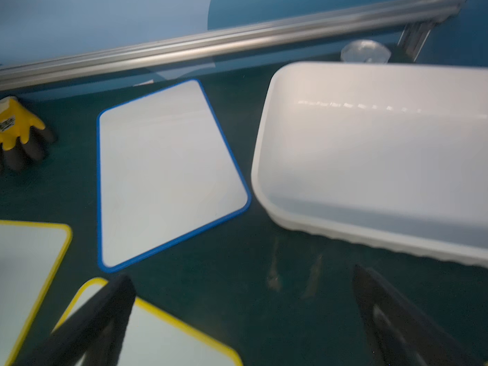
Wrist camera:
> Compared with the jaws, is the blue-edged whiteboard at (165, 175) on the left or the right? Answer in JSON.
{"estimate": "left"}
> Tell me the along-axis distance from the gripper's tips to the blue-edged whiteboard. I need it in mm. Roughly is fine. Answer in JSON.
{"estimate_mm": 260}
> Find the left/right offset of the empty storage box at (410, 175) relative to the tips of the gripper. I need it in mm. Roughly is fine. Answer in JSON. Positive means right.
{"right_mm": 233}
> How far ahead of your fingertips is the empty storage box, counting only the way the gripper faces? I need it in mm. Roughly is fine. Answer in JSON.
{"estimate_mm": 215}
